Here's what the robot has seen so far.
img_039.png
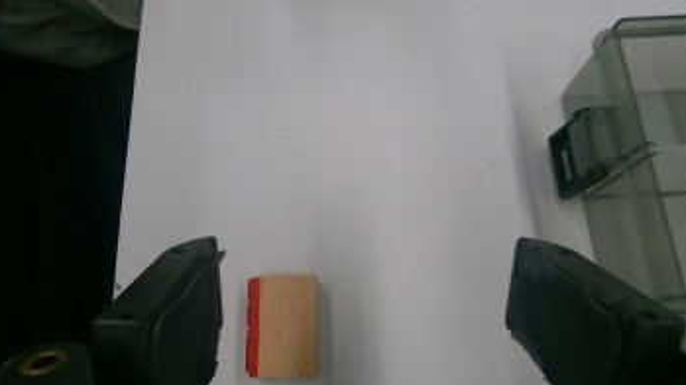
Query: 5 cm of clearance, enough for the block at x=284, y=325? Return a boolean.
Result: True
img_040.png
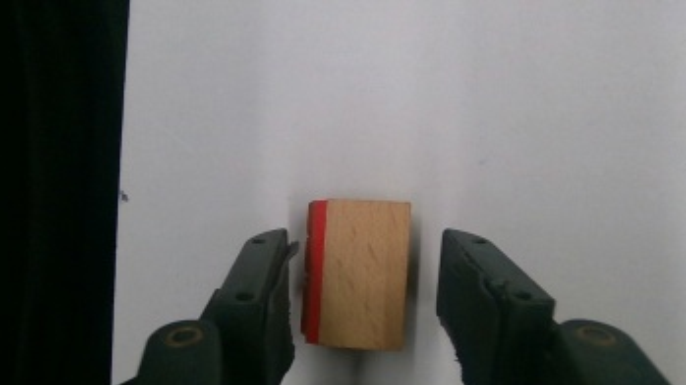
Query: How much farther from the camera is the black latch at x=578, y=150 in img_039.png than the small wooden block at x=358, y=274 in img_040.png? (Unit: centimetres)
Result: 5.0 cm.
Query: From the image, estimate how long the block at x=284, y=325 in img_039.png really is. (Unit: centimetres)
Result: About 3.5 cm.
